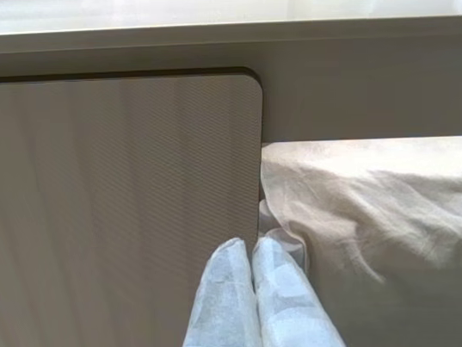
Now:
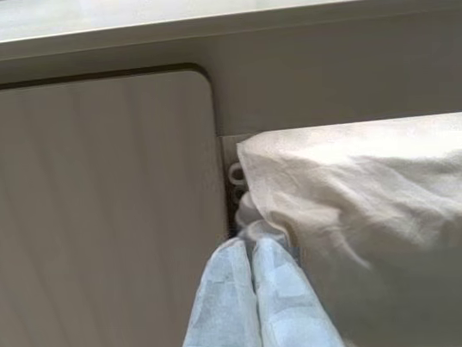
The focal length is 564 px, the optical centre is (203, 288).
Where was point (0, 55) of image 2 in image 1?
[51, 45]
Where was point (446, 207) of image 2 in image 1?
[461, 226]
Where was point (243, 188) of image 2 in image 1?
[262, 196]
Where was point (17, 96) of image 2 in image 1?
[64, 89]
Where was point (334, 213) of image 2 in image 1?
[351, 225]
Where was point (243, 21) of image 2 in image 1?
[304, 28]
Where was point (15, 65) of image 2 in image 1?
[65, 56]
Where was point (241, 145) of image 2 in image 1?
[259, 152]
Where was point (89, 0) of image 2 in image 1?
out of view
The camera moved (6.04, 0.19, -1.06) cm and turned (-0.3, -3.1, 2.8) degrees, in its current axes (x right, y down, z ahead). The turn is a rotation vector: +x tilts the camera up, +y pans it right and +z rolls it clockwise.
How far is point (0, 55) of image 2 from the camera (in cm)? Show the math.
In image 1: (51, 45)
Lens distortion: small
Without the rotation = (51, 45) rotated by (0.3, 3.1, -2.8) degrees = (71, 52)
Shift in x = 71 - 0 = 71 px
Pixels from centre = 71 - 203 = -132 px
Depth = (focal length * move right - pixels from centre * move ahead) / shift = (564 * 6.04 - (-132) * (-1.06)) / 71 = (3406.56 - 139.92) / 71 = 3266.64 / 71 = 46.0 cm
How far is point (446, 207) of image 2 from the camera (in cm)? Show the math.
In image 1: (461, 226)
Lens distortion: small
Without the rotation = (461, 226) rotated by (0.3, 3.1, -2.8) degrees = (496, 208)
Shift in x = 496 - 446 = 50 px
Pixels from centre = 496 - 203 = 293 px
Depth = (focal length * move right - pixels from centre * move ahead) / shift = (564 * 6.04 - 293 * (-1.06)) / 50 = (3406.56 - (-310.58)) / 50 = 3717.14 / 50 = 74.3 cm
